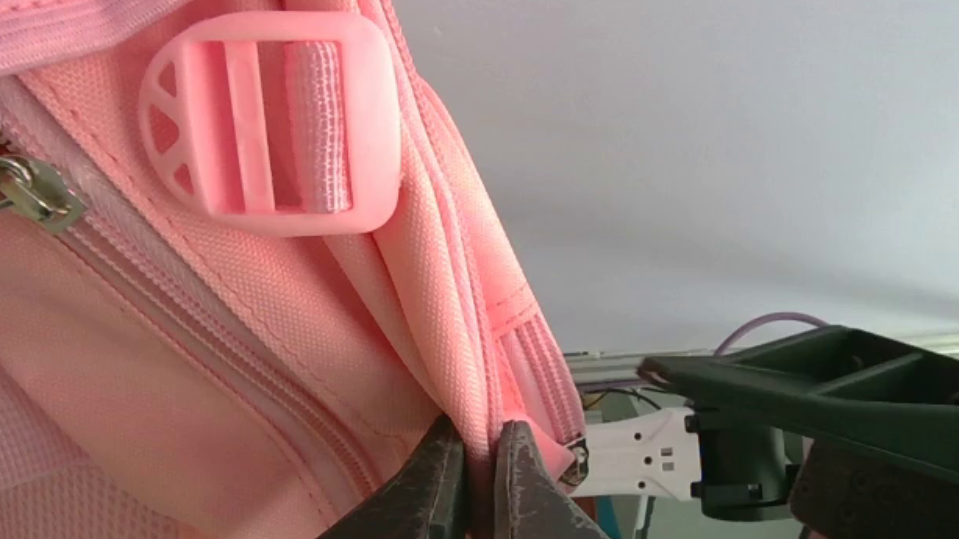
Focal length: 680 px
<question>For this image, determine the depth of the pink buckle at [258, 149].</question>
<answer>Approx. 12.1 centimeters</answer>
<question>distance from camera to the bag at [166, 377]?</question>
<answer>Approx. 13.7 centimeters</answer>
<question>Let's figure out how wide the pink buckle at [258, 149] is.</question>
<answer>Approx. 4.7 centimeters</answer>
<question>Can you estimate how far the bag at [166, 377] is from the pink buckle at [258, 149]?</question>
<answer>Approx. 5.2 centimeters</answer>
